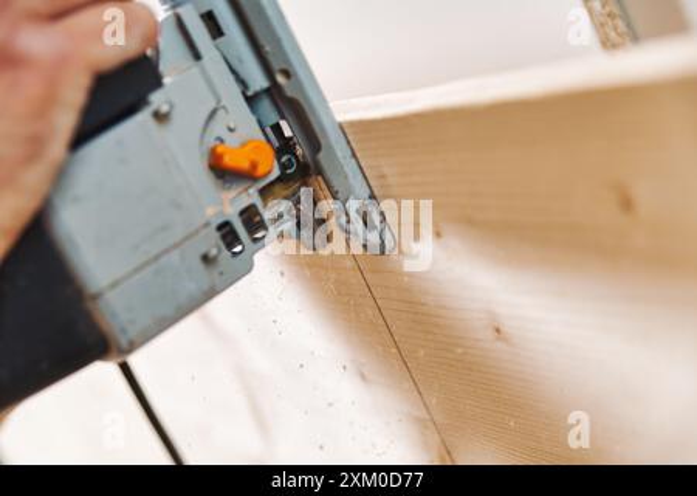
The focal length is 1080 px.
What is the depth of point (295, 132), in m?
0.60
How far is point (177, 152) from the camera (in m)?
0.55
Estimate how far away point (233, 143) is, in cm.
56.6
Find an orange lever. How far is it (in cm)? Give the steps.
Position in the image: (245, 158)
Edges: (211, 157), (274, 160)
Size in pixels = √((274 - 211)² + (160 - 157)²) = 63 px
Physical size ≈ 3.3 cm
Distance from the camera = focal length · physical size / size in pixels = 1080 · 3.3 / 63 = 56.6 cm
